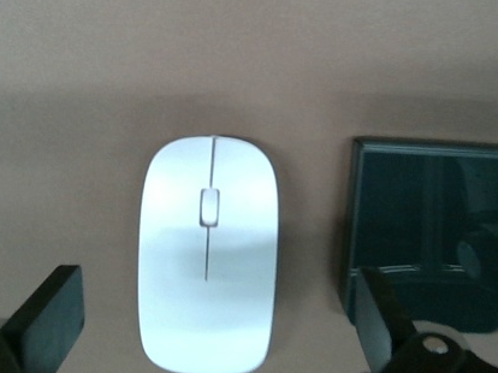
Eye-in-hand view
### Verify: TCP axis passes within 0.01 m of the mouse at (209, 197). Write 1 for yes and 0 for no.
0

### How far is the mouse at (209, 197) in front of your fingers, counting only the direction they point? Use meters. Leave out the unit.
0.024

